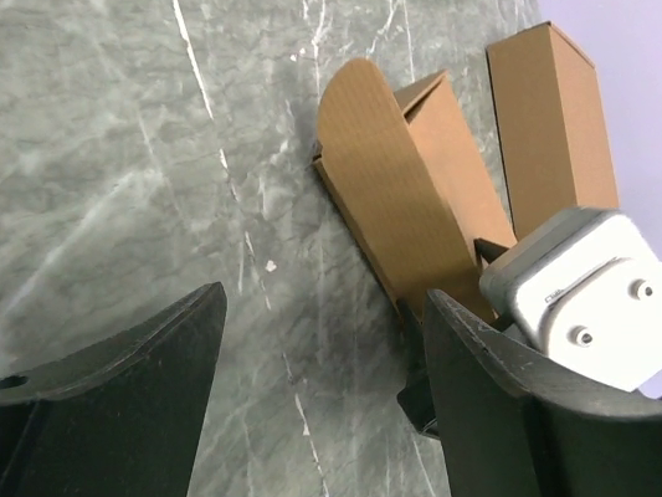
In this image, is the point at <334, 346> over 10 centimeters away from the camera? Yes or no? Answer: Yes
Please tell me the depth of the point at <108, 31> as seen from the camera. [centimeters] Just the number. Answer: 19.7
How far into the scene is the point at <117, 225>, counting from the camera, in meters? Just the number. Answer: 0.190
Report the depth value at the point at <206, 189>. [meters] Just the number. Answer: 0.221
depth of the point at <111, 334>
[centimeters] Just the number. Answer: 18.3
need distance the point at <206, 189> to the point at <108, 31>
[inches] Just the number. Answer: 2.9
